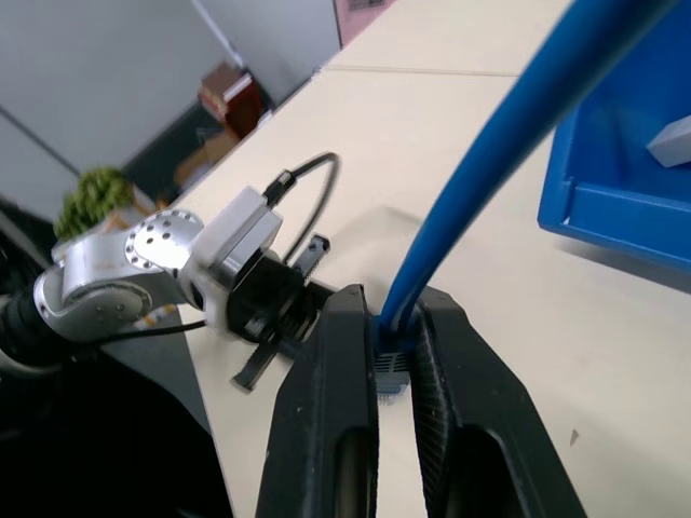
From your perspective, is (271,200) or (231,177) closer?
(271,200)

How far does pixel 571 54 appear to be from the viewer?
4.1cm

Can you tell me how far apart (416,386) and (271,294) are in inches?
7.03

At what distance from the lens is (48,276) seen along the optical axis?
0.936ft

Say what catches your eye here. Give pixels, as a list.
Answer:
- blue cable [509,150]

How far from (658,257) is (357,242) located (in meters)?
0.217

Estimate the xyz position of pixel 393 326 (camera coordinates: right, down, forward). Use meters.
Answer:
(0.010, 0.012, 0.079)

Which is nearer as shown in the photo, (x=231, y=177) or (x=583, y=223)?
(x=583, y=223)

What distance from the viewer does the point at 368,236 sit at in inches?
13.94

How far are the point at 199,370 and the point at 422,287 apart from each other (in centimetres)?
34.3

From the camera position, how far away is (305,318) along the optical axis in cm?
27.0

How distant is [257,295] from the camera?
245mm

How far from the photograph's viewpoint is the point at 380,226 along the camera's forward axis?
1.163 feet

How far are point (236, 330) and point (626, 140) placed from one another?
250 millimetres

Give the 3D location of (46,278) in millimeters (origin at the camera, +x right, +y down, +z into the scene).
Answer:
(-198, 14, 284)

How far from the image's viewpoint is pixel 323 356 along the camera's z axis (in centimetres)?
6.8

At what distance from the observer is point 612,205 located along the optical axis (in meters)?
0.191

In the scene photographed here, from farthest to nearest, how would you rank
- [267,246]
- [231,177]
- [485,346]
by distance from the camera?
1. [231,177]
2. [267,246]
3. [485,346]
